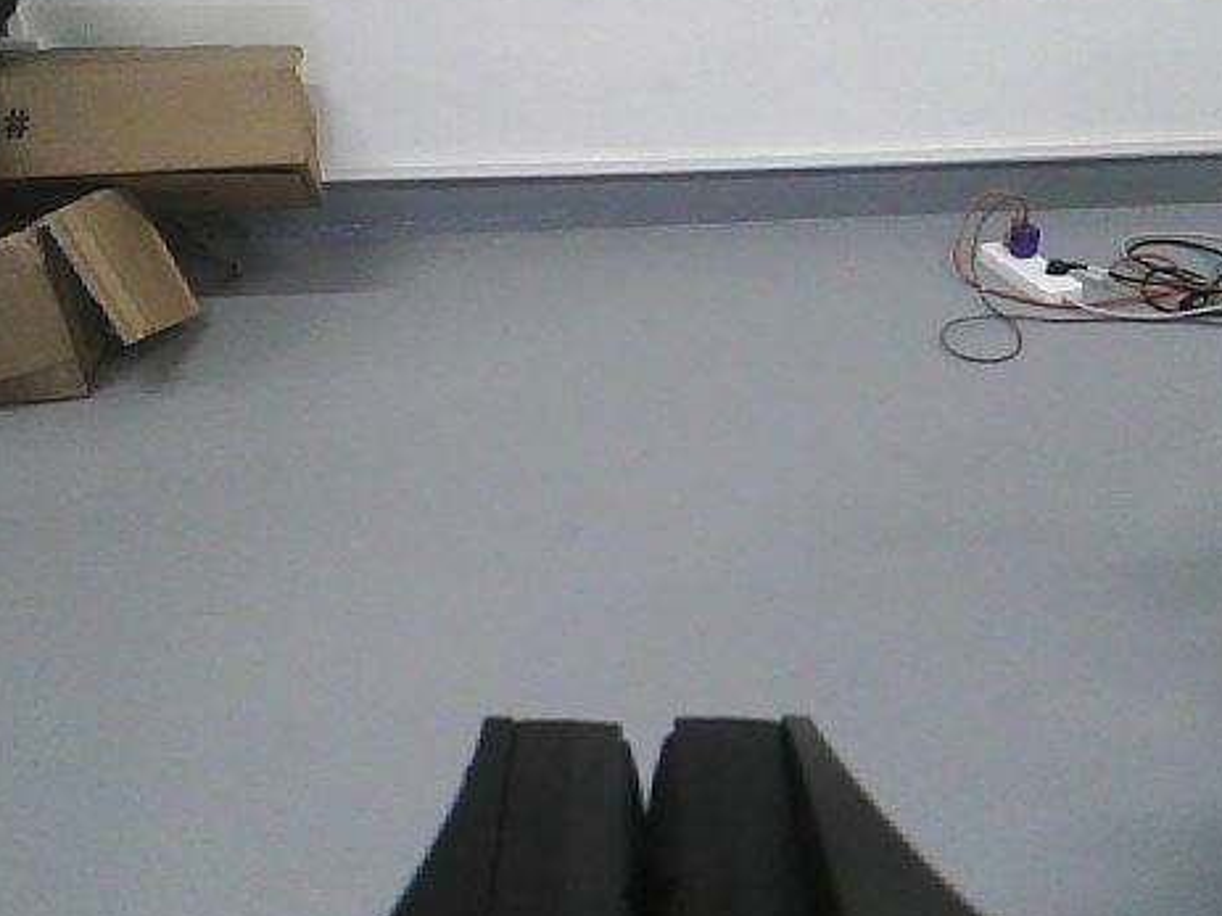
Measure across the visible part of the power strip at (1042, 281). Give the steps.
True span ≈ 20.0 cm
Edges: (978, 256), (1081, 297)
Apparent span = √((1081 − 978)² + (297 − 256)²) = 111 px
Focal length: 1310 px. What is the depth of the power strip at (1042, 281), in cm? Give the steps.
Distance from the camera = focal length × true span / apparent span = 1310 × 20.0 / 111 = 236.0 cm
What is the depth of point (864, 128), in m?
2.484
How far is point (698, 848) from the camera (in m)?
0.112
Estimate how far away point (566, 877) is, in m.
0.105
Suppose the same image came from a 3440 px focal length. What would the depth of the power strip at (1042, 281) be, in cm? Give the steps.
Distance from the camera = focal length × true span / apparent span = 3440 × 20.0 / 111 = 619.8 cm
